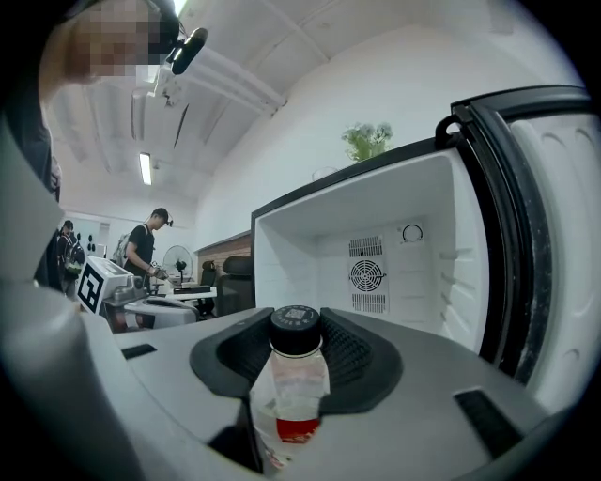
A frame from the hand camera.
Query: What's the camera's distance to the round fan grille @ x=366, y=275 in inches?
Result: Its depth is about 13.8 inches.
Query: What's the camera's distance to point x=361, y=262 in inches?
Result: Its depth is about 14.4 inches.
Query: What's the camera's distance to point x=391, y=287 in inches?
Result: Its depth is about 12.1 inches.
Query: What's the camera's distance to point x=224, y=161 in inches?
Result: Its depth is about 94.5 inches.
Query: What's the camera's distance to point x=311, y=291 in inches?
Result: Its depth is about 17.4 inches.
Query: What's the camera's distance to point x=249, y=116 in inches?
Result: Its depth is about 65.1 inches.
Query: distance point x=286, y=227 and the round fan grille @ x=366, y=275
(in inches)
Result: I get 9.7 inches.
